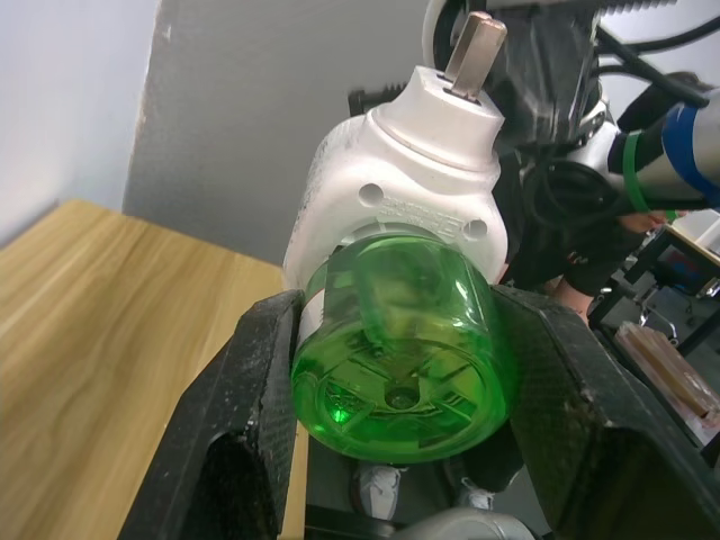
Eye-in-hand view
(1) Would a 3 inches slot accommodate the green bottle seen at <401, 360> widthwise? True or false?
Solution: true
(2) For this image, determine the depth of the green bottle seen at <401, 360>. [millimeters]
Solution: 76 millimeters
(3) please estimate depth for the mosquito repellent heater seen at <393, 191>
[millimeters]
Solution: 98 millimeters
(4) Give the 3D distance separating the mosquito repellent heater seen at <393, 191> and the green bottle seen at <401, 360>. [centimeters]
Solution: 3.9 centimeters
